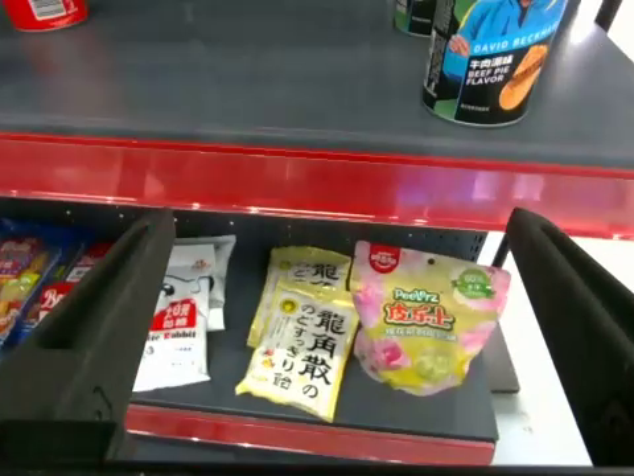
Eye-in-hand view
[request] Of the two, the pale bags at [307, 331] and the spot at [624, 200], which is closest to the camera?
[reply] the spot at [624, 200]
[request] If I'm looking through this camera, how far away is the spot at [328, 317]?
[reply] 63.7 cm
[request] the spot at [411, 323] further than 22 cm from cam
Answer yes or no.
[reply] yes
